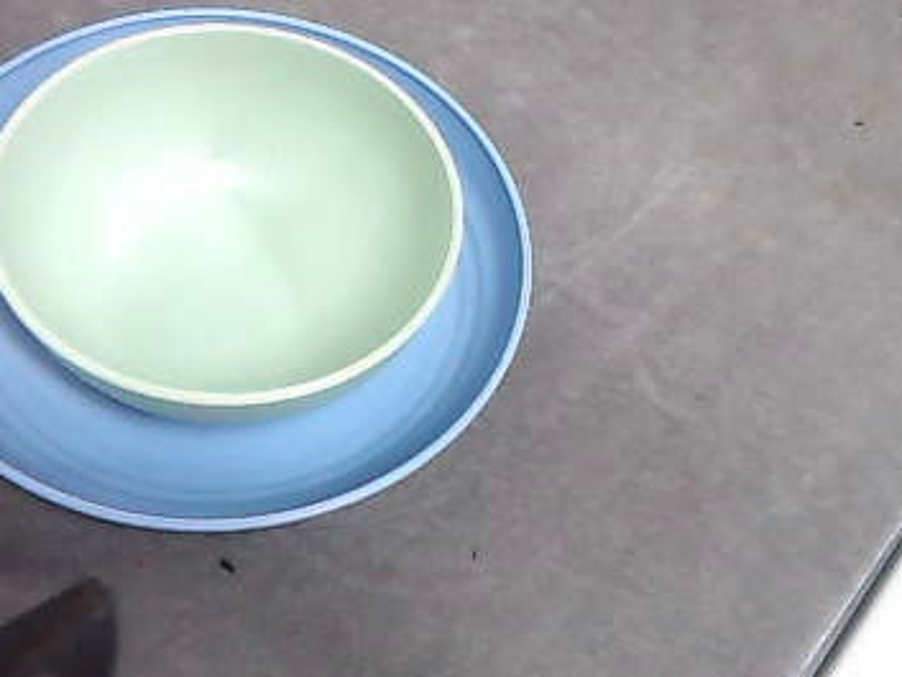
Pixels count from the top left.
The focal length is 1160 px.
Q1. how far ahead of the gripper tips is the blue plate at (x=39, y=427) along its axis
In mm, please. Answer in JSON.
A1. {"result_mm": 212}

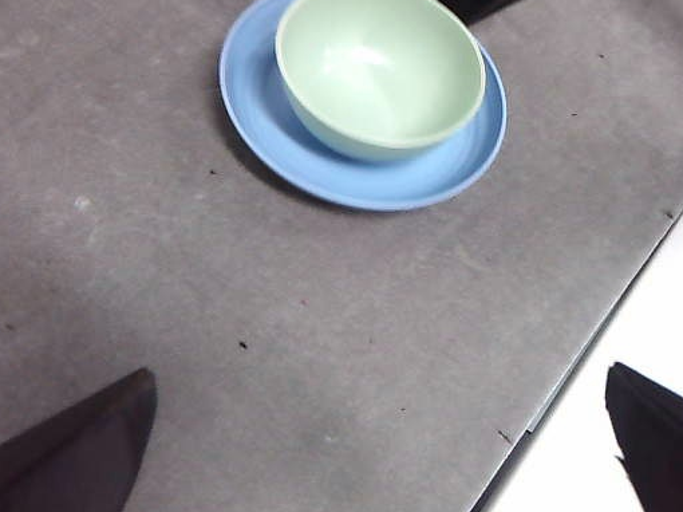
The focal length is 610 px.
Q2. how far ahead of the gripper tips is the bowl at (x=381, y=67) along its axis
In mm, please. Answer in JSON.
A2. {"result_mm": 378}

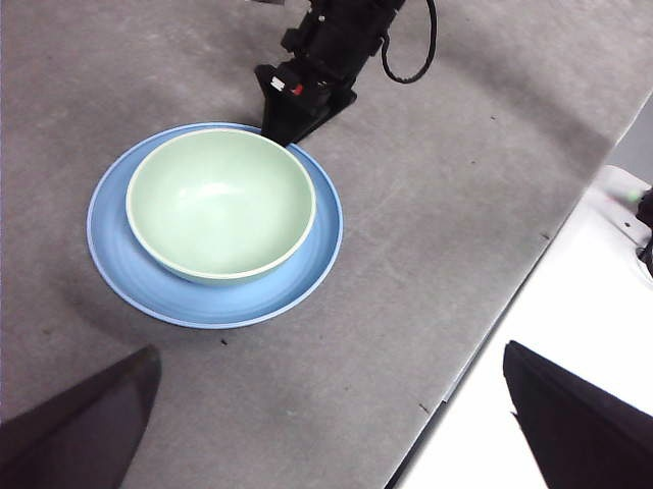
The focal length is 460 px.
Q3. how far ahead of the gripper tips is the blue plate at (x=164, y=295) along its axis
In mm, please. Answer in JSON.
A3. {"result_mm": 214}

